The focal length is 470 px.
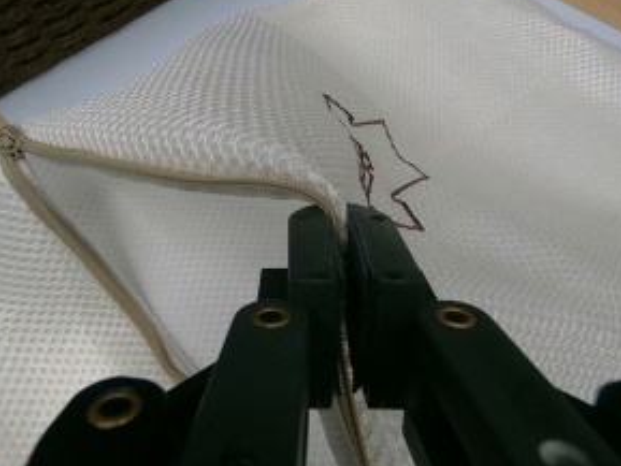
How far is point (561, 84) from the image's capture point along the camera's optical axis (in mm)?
280

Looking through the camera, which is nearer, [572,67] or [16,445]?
[16,445]

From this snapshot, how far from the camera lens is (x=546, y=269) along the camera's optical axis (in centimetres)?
23.2

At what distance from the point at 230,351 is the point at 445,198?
20.1 centimetres

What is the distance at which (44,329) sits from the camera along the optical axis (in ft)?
0.602

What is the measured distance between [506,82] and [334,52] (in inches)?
4.10

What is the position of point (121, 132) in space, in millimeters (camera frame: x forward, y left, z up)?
(156, 65, 35)

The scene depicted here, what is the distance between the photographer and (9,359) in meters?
0.177

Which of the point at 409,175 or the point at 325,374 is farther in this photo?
the point at 409,175

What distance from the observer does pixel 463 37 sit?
0.952 ft

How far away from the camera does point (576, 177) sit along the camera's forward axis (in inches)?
10.25

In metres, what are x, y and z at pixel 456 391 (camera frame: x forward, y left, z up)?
(0.061, -0.019, -0.021)

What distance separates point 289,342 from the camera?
69 millimetres

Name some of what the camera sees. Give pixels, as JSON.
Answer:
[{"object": "cream mesh bag", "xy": [540, 164]}]

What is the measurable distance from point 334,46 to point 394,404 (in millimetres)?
246

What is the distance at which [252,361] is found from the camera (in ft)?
0.213

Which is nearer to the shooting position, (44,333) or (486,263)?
(44,333)
